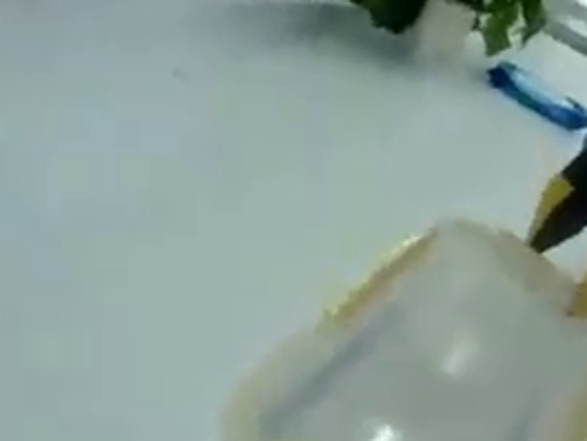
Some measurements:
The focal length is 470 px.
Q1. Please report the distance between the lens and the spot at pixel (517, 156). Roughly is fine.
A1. 500 millimetres

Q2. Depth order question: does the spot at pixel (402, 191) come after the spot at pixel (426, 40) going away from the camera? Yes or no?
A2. no

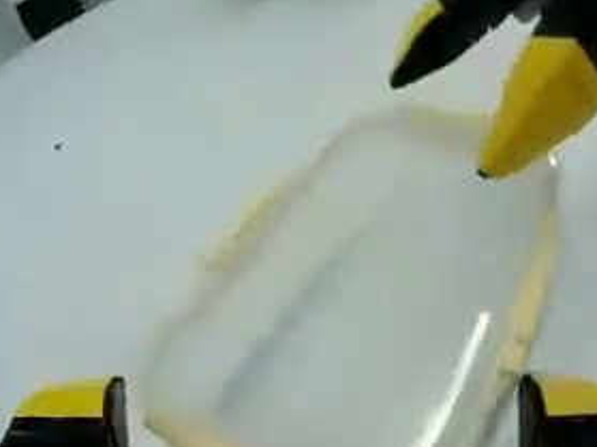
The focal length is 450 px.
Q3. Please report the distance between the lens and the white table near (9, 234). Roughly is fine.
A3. 325 millimetres

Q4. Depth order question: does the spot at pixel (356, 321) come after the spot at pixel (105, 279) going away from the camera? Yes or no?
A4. no

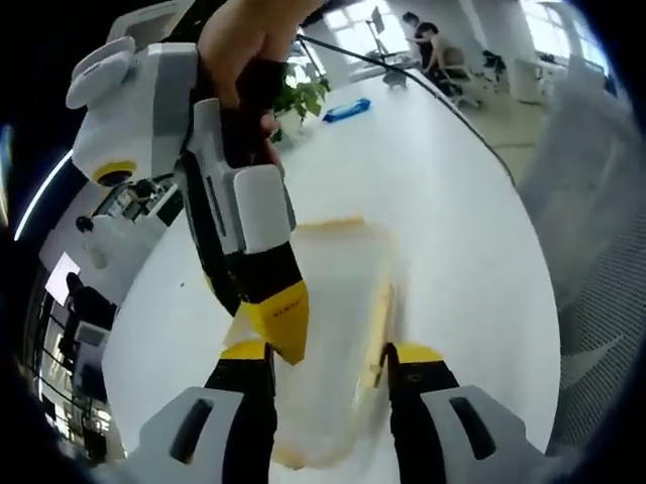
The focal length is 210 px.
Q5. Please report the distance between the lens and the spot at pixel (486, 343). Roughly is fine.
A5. 124 millimetres

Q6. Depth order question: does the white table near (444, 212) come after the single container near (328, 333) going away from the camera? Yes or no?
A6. yes

